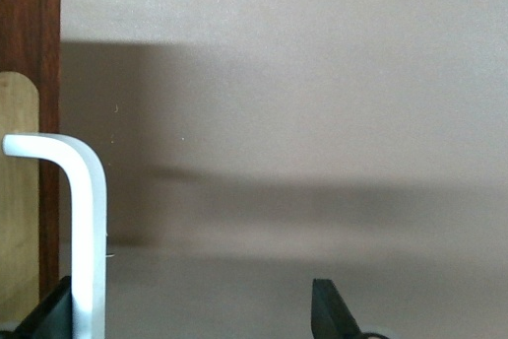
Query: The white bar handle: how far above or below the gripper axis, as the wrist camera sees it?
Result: up 62 millimetres
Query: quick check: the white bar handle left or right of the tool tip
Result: left
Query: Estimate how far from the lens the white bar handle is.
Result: 127 millimetres
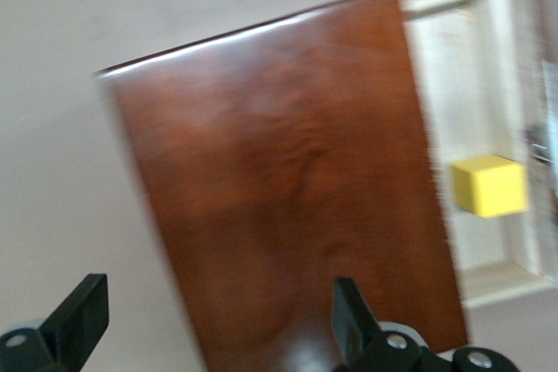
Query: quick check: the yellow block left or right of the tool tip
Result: right
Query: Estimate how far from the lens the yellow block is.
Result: 383 millimetres
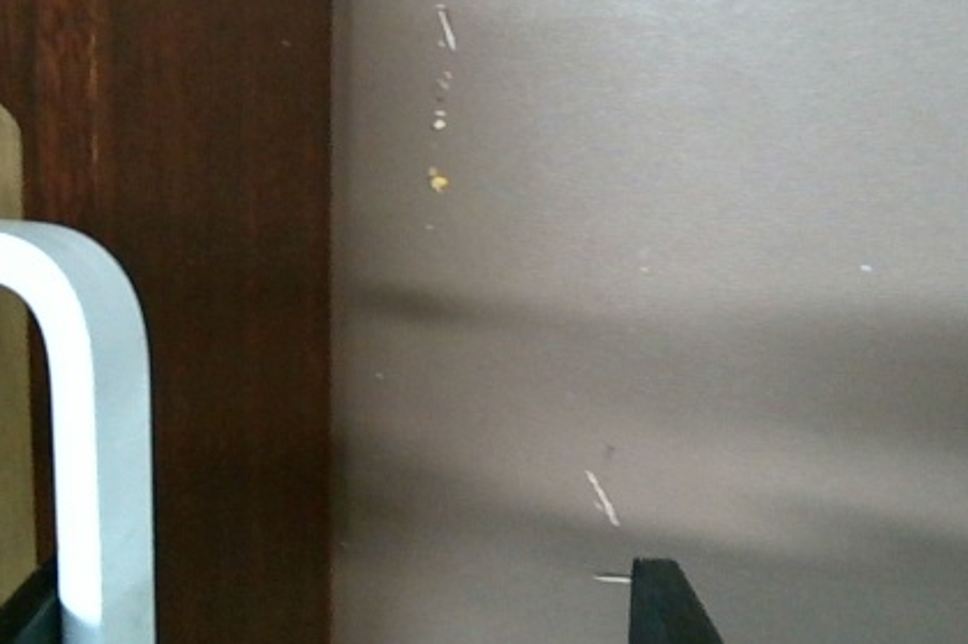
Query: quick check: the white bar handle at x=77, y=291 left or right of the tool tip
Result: left
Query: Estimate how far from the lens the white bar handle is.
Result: 123 millimetres
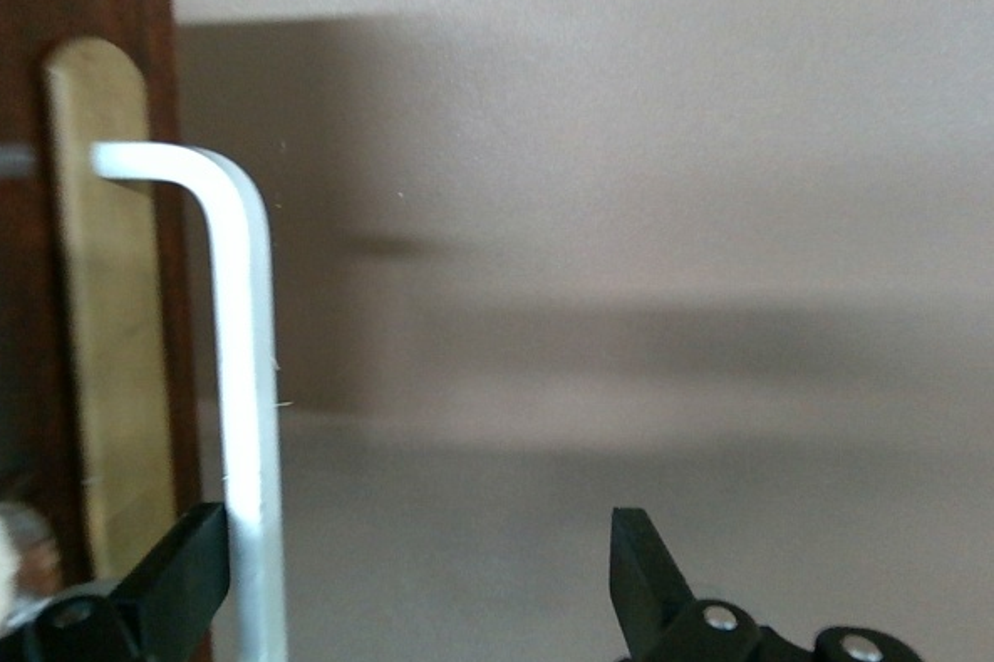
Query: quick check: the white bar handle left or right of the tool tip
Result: left
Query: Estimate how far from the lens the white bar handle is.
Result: 125 millimetres
